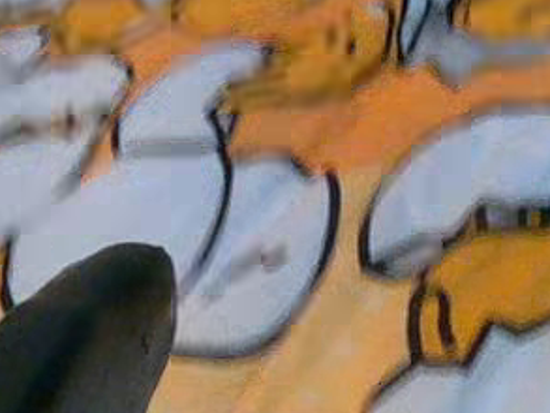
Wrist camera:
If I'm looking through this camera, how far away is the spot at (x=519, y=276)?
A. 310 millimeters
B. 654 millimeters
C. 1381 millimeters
A
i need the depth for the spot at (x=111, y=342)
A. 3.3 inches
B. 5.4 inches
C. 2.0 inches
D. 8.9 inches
A
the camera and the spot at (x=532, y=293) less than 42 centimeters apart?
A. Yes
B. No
A
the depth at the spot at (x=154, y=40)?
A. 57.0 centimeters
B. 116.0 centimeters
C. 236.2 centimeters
A
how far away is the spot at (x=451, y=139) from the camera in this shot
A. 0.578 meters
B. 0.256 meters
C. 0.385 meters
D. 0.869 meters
C
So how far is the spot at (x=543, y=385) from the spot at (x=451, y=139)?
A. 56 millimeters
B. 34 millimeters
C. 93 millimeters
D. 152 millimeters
D
